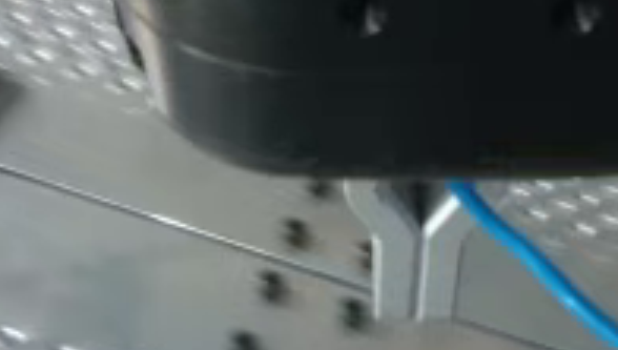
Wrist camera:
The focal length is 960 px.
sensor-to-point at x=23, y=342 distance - 31.0 centimeters
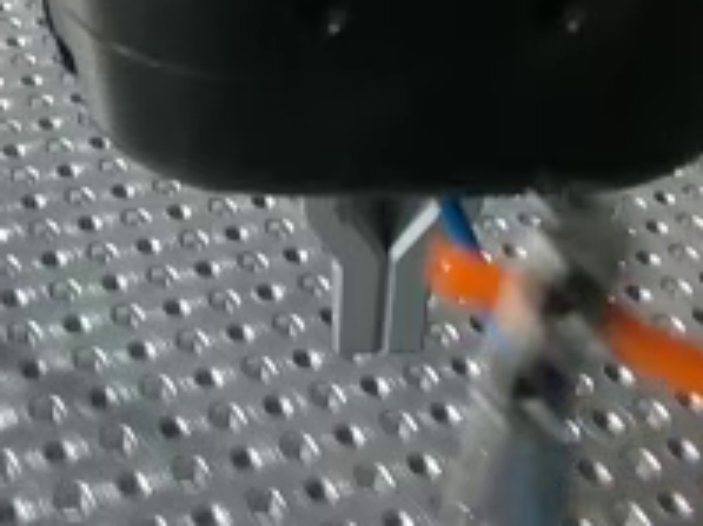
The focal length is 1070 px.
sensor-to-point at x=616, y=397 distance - 30.2 centimeters
